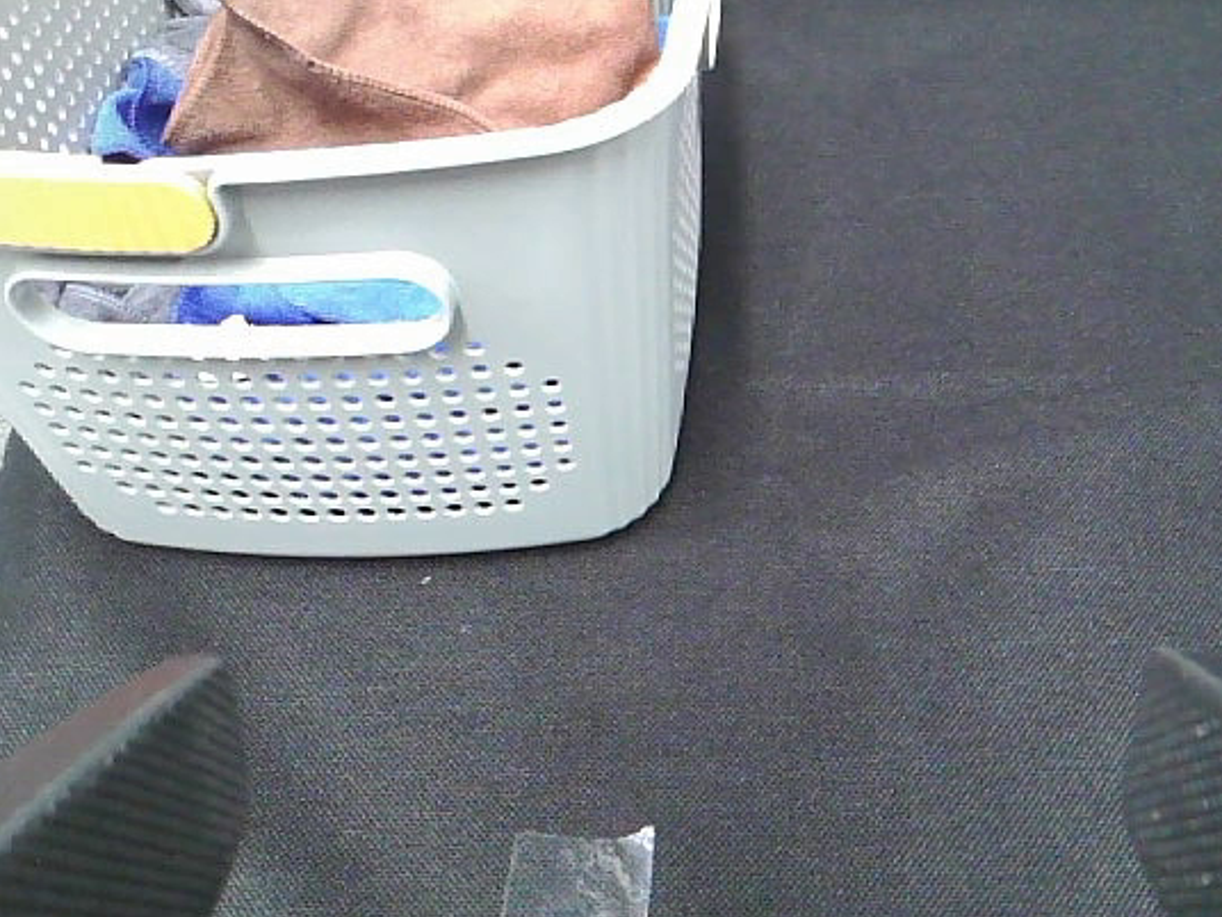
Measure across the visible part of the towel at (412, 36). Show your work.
Real size ≈ 18.9 cm
Edge pixels: (200, 51), (653, 20)
Size in the image = sqrt((653 - 200)^2 + (51 - 20)^2) = 454 px
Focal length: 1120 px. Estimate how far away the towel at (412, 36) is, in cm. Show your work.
Distance from the camera = focal length * real size / size in the image = 1120 * 18.9 / 454 = 46.6 cm
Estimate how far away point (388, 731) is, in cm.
38.4
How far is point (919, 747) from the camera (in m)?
0.38
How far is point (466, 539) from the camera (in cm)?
41.3
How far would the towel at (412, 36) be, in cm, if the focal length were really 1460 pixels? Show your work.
Distance from the camera = focal length * real size / size in the image = 1460 * 18.9 / 454 = 60.8 cm
